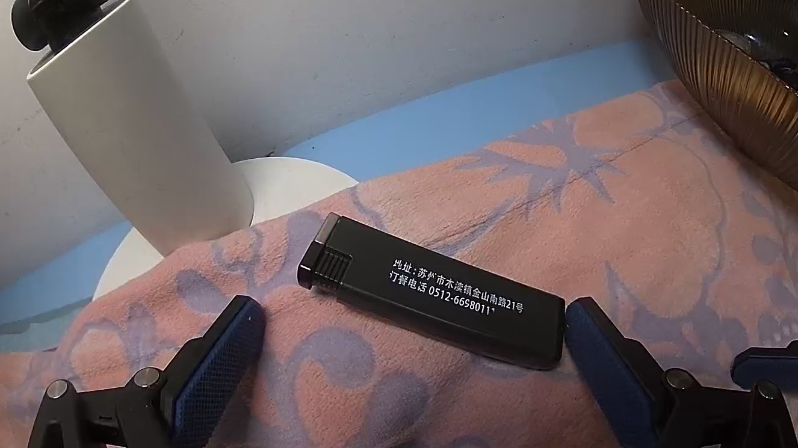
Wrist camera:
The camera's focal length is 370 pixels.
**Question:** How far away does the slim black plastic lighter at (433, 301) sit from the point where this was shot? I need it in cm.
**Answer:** 9 cm

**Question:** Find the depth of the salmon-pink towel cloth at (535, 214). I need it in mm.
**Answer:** 118 mm

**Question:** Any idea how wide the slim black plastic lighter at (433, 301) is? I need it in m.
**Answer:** 0.02 m

